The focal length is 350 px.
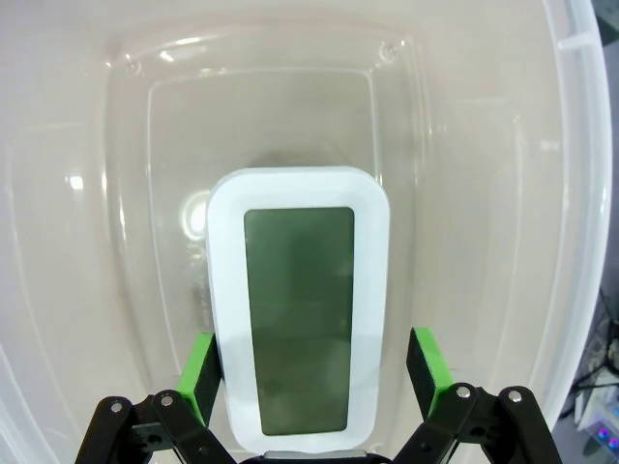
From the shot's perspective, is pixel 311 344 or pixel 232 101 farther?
pixel 232 101

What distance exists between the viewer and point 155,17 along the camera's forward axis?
0.471 ft

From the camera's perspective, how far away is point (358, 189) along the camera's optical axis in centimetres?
12.5

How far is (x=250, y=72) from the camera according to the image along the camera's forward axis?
0.518 feet

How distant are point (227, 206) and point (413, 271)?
0.112m

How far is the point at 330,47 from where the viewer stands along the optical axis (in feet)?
0.517

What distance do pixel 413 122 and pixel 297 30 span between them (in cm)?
7.5

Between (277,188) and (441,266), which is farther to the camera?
(441,266)

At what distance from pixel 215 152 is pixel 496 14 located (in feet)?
0.597

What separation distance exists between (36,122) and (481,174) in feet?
0.837

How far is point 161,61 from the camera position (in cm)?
15.2

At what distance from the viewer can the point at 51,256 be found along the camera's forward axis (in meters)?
0.168

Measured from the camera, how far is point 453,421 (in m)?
0.085

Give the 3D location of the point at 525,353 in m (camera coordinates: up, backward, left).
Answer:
(-0.081, -0.212, -0.155)

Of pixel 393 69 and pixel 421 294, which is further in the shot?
pixel 421 294

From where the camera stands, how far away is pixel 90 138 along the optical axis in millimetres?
156

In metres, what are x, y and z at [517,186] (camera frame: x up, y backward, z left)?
(0.032, -0.183, -0.123)
